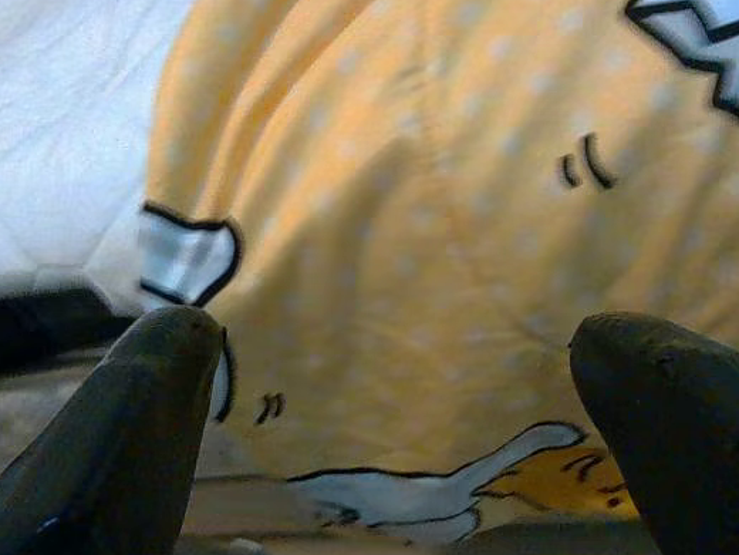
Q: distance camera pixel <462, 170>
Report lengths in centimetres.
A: 25.6 cm.
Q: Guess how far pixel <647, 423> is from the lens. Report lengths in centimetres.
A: 8.2 cm.
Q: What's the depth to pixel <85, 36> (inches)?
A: 19.7 in.
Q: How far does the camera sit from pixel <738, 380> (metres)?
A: 0.072 m.
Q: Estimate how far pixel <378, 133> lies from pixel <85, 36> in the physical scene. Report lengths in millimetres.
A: 373 mm.
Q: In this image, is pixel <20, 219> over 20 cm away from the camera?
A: Yes.
